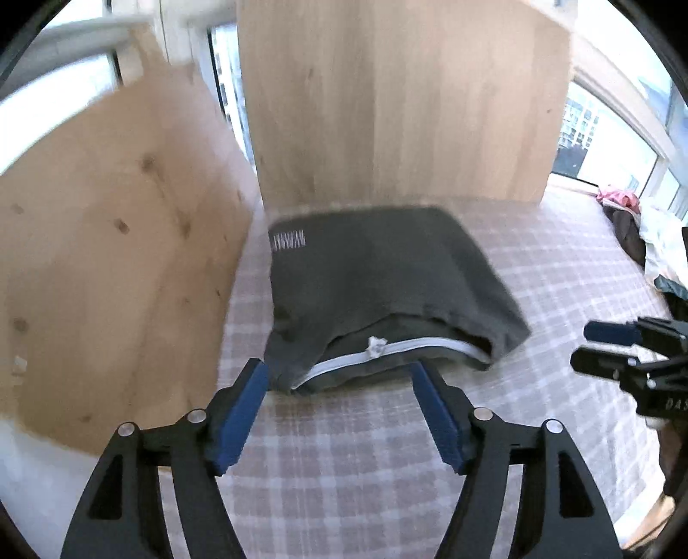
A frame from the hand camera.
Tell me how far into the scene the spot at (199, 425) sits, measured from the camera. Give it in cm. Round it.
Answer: 7 cm
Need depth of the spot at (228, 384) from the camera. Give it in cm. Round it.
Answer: 23 cm
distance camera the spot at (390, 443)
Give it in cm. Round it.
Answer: 19 cm
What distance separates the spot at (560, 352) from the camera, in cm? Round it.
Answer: 22 cm
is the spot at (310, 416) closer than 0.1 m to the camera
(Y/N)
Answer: N
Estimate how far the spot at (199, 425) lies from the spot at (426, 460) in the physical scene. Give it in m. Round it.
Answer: 0.19 m
